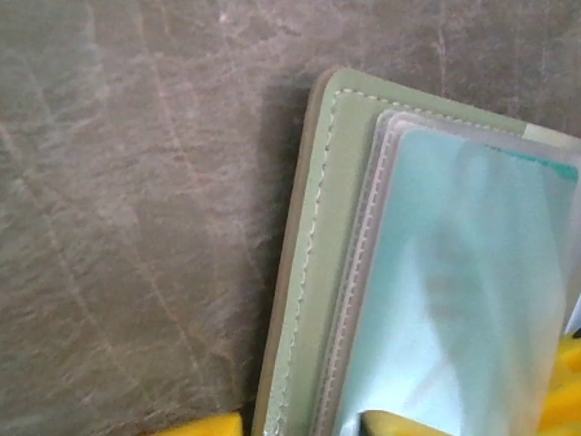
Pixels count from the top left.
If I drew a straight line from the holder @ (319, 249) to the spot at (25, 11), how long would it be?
5.3 centimetres

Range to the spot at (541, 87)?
12.3 centimetres

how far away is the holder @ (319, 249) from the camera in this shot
8.6 centimetres

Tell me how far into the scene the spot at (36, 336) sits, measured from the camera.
7.4 centimetres

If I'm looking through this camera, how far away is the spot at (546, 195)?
10.4 centimetres

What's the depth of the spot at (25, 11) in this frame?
6.6 centimetres

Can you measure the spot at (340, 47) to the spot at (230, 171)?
3.0 centimetres

